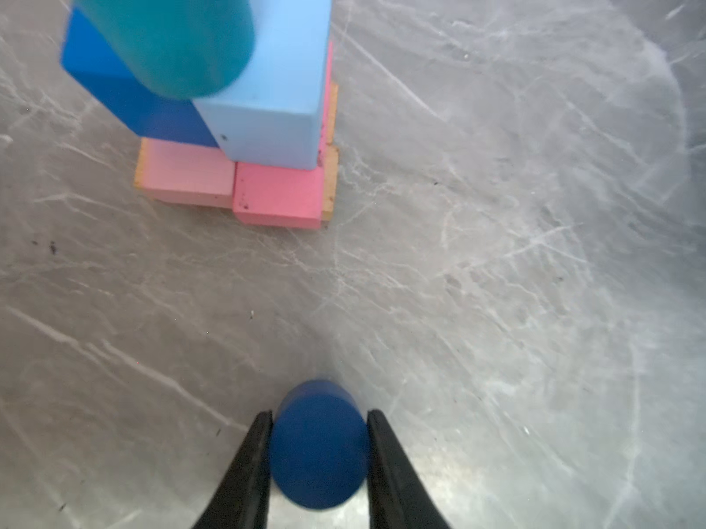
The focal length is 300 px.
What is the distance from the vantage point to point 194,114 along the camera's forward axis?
73 millimetres

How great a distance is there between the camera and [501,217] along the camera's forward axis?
0.14 metres

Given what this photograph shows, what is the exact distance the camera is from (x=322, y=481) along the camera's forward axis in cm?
8.4

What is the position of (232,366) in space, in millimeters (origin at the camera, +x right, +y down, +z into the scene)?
(-48, 38, 114)

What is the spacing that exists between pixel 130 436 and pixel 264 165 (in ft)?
0.36

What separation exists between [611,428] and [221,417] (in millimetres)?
156

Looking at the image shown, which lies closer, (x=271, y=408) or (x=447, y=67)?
(x=271, y=408)

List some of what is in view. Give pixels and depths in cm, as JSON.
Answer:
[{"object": "dark-blue cylinder", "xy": [317, 453], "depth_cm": 8.5}, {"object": "dark-blue cube", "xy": [122, 91], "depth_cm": 6.5}, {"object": "teal cylinder", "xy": [177, 45], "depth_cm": 4.8}, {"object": "light-blue cube", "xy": [273, 100], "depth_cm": 6.4}]

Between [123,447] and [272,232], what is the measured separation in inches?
3.79

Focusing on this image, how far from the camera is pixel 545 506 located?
12.7 centimetres

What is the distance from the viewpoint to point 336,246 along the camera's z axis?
0.408 ft

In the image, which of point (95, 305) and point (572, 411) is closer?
point (95, 305)

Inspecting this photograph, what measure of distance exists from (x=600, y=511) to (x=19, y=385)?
0.23m

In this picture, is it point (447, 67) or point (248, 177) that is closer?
point (248, 177)

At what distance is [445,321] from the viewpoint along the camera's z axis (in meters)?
0.13

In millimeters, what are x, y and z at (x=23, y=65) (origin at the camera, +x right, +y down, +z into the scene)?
(-144, -82, 112)

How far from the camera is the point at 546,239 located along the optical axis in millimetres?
138

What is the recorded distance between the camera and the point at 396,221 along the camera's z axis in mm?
129
